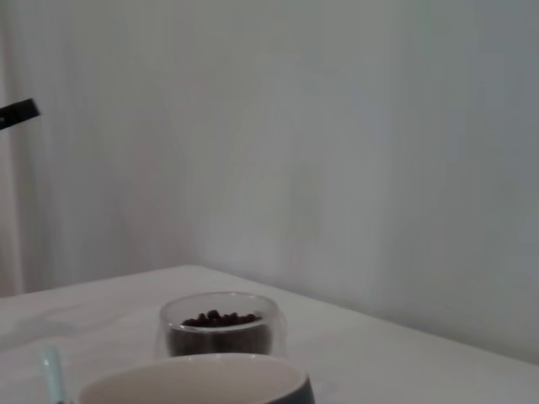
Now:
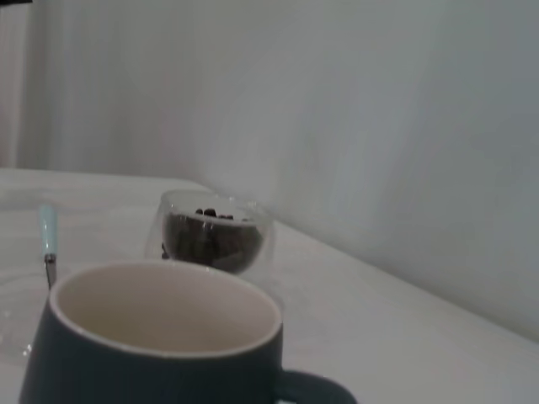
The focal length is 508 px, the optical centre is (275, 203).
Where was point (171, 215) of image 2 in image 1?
[172, 329]
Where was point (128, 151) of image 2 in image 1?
[126, 245]
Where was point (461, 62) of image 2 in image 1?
[431, 107]
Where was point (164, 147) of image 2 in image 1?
[161, 236]
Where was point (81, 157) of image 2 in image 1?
[82, 260]
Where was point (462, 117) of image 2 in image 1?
[445, 159]
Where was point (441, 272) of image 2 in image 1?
[462, 317]
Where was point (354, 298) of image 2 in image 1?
[380, 367]
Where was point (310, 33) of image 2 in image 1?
[279, 103]
